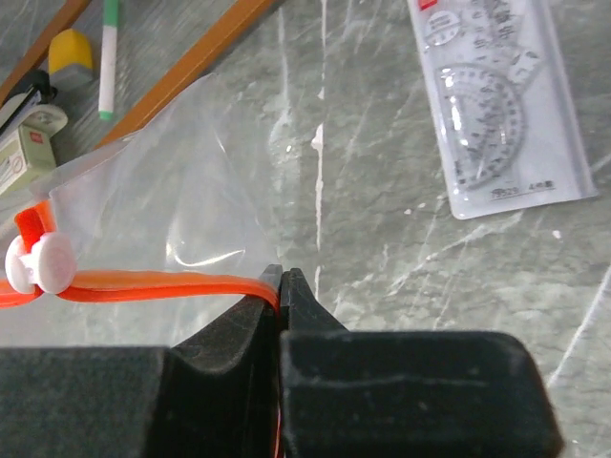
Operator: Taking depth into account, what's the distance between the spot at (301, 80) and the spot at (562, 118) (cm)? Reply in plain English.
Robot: The Euclidean distance from the spot at (301, 80) to the spot at (562, 118) measures 19.0cm.
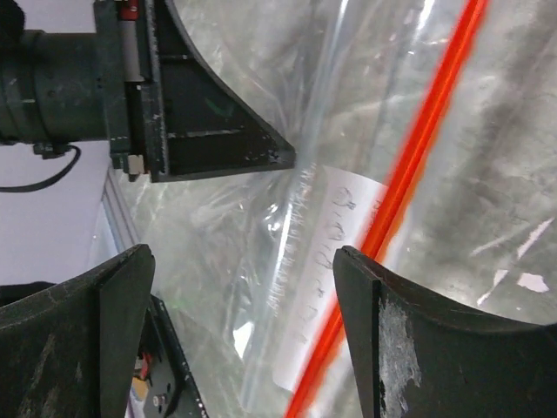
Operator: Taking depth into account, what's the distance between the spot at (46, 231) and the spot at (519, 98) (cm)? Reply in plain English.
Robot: The Euclidean distance from the spot at (46, 231) to the spot at (519, 98) measures 67.0cm.
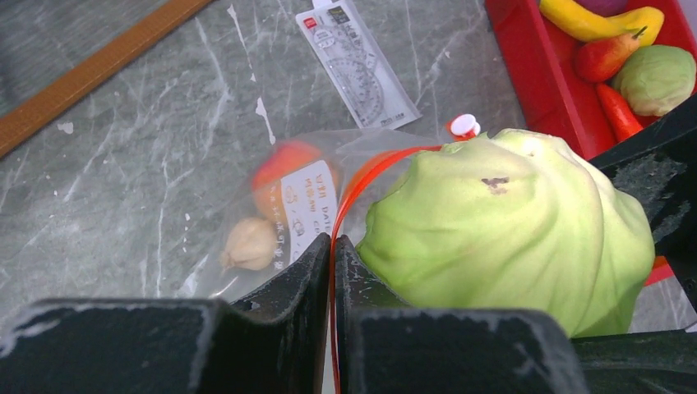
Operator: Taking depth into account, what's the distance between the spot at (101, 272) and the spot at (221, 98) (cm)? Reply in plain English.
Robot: The Euclidean distance from the spot at (101, 272) to the spot at (221, 98) measures 19.9cm.
